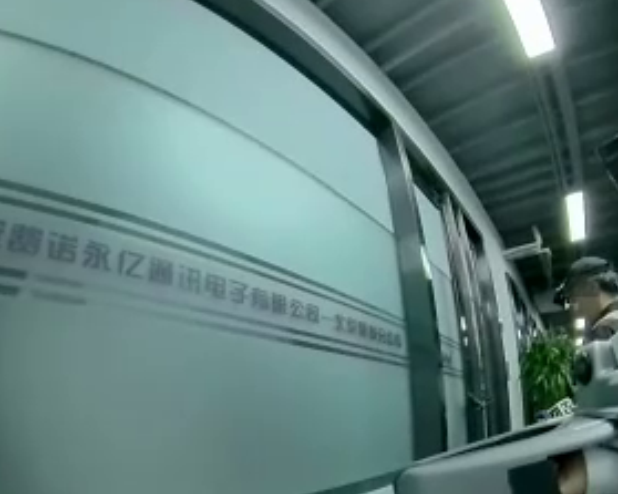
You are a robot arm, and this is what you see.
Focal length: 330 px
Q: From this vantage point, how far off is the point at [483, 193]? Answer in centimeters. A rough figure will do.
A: 387 centimeters
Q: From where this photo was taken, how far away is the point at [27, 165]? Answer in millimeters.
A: 537 millimeters
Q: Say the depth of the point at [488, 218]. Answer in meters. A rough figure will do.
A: 4.07 meters
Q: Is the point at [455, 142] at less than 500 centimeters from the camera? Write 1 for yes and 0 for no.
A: 1
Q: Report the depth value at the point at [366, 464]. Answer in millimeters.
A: 943 millimeters
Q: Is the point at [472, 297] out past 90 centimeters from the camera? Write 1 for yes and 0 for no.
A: 1
